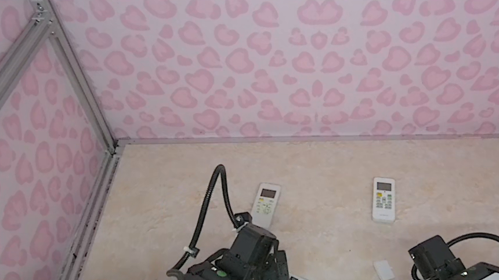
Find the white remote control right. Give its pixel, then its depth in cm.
(384, 206), 106.9 cm
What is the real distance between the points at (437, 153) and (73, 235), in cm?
98.0
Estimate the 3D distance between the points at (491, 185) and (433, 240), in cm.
49.5
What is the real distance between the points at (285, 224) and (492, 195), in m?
0.538
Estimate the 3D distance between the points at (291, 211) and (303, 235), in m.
0.073
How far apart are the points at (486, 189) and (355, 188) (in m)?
0.341
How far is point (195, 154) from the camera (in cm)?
120.5
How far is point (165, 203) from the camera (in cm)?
109.3
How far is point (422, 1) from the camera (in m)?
0.966
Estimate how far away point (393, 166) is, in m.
1.175
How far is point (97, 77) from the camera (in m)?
1.095
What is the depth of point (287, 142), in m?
1.217
